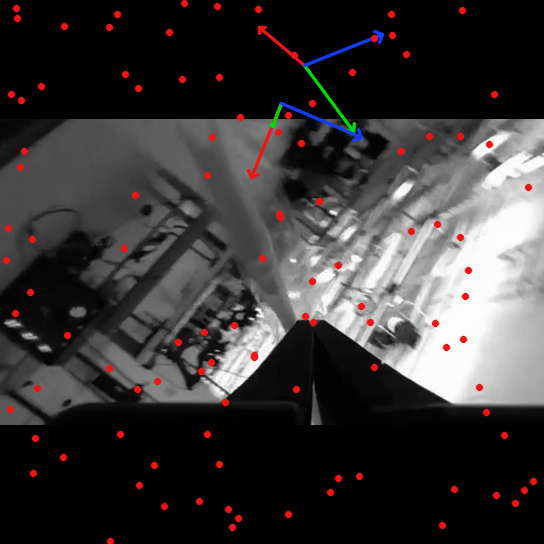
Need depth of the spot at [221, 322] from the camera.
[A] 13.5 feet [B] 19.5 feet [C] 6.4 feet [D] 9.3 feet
D

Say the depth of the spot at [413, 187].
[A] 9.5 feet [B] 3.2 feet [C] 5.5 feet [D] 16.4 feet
D

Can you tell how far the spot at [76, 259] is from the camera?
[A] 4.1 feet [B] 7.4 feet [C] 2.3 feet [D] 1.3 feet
B

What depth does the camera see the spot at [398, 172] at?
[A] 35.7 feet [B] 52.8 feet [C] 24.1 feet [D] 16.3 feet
D

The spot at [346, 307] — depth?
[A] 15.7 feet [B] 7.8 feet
A

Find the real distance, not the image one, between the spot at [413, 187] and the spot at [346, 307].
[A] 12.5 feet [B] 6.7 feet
B

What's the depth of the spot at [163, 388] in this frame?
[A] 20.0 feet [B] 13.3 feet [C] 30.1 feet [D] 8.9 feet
D

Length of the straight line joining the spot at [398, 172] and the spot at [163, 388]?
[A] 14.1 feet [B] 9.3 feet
A

